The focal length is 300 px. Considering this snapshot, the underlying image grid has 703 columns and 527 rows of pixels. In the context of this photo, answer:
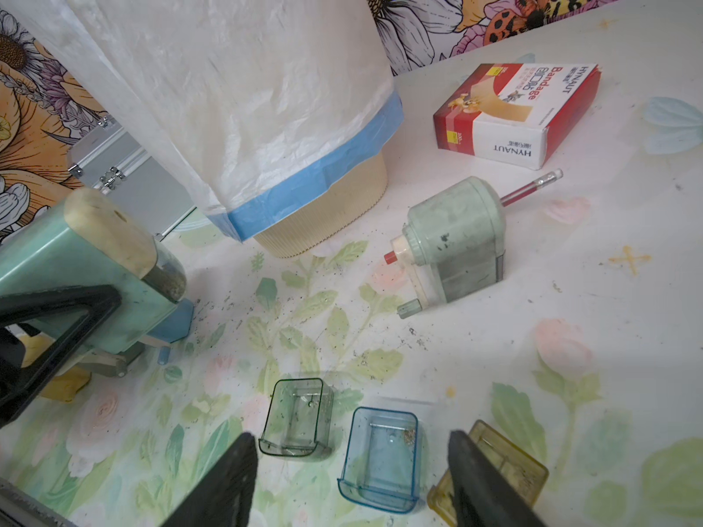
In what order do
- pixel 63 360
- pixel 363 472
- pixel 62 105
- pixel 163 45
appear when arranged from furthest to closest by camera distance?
1. pixel 62 105
2. pixel 363 472
3. pixel 163 45
4. pixel 63 360

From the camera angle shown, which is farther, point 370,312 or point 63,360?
point 370,312

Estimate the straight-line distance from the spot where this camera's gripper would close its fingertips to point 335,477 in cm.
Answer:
16.9

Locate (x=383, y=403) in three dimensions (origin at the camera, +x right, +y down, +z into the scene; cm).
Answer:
(2.7, 11.0, 24.4)

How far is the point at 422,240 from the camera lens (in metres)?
0.221

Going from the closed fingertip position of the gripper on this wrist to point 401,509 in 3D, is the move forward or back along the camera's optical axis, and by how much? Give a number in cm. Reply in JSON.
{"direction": "forward", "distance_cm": 10.5}

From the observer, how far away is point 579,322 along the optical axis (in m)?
0.224

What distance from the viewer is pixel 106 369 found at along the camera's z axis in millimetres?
376

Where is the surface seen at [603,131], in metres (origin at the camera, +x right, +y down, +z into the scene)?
(0.262, -0.128, 0.313)

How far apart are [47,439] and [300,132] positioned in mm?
488

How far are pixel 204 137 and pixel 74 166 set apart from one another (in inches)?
15.55

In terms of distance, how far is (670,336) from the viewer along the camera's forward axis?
0.200 m

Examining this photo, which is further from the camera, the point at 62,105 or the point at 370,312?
the point at 62,105

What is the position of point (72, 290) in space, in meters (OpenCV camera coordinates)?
(-0.163, 0.015, 0.172)

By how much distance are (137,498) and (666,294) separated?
0.484 m

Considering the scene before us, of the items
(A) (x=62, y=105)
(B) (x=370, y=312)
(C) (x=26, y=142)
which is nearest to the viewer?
(B) (x=370, y=312)

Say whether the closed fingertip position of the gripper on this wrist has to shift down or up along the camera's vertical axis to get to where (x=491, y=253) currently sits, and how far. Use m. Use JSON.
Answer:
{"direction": "up", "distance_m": 0.061}

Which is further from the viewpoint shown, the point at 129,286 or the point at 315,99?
the point at 315,99

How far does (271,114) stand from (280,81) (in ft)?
0.071

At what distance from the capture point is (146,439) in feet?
1.032

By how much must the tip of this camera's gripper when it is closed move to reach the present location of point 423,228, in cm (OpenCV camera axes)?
(5.3, -7.8, 12.6)

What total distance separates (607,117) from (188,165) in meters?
0.415

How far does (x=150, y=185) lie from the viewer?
52.7 cm

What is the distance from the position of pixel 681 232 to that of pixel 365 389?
0.913 ft

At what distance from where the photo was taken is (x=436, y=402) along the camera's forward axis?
230 millimetres

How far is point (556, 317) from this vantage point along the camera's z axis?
9.10 inches

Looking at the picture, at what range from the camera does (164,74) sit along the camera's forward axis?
0.649ft
